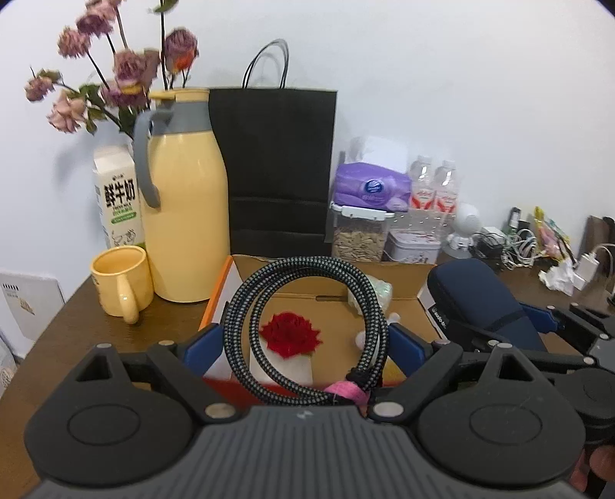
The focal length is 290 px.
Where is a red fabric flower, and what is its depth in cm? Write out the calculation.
Position in the image: (289, 335)
Opposite edges: (272, 319), (308, 354)
Size in pixels = √((308 − 272)² + (354 − 319)²) = 50 px
Physical size ≈ 5.2 cm
Depth = focal length × physical size / size in pixels = 290 × 5.2 / 50 = 30.2 cm
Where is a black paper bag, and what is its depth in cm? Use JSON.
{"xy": [274, 136], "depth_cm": 46.6}
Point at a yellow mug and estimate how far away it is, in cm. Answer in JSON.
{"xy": [116, 298], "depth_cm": 34.7}
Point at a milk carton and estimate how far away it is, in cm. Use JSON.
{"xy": [116, 187], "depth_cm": 41.1}
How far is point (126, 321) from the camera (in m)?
0.331
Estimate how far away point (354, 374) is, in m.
0.123
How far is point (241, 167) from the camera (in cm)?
48.9
